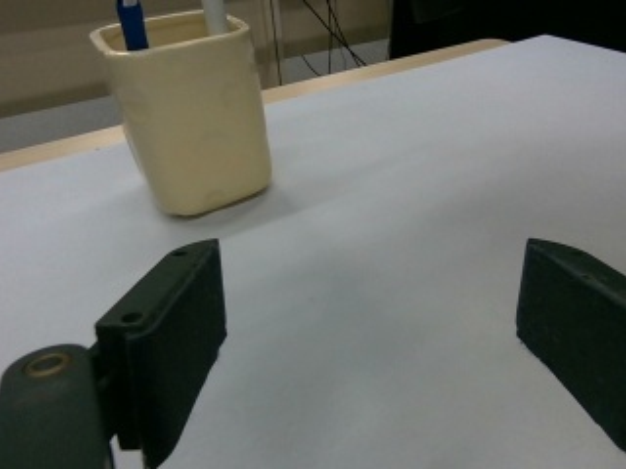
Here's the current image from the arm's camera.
<question>Which is further off, the cup at pixel [194, 127] or the blue pen at pixel [130, 20]?</question>
<answer>cup</answer>
<question>Could you tell me how far apart the cup at pixel [194, 127] and the blue pen at pixel [130, 20] really are (metres)?</question>
<answer>0.062</answer>
<question>Which is farther away in this picture, the spot at [306, 425] or the spot at [413, 255]?</question>
<answer>spot at [413, 255]</answer>
<question>Please verify whether the lens is less than 0.2 m from the spot at [257, 219].</question>
<answer>nope</answer>
<question>What's the straight distance from the spot at [413, 255] over to the spot at [257, 219] (metres)?</question>
<answer>0.107</answer>
<question>Where along the depth axis is the spot at [480, 262], counting from the camera (metres)?</question>
<answer>0.239</answer>
<question>how far away is the spot at [245, 432] from the camera in this shot
In metres, please.</question>
<answer>0.173</answer>
<question>Has the spot at [261, 110] got more than 0.6 m of space between it and the camera?</question>
<answer>nope</answer>
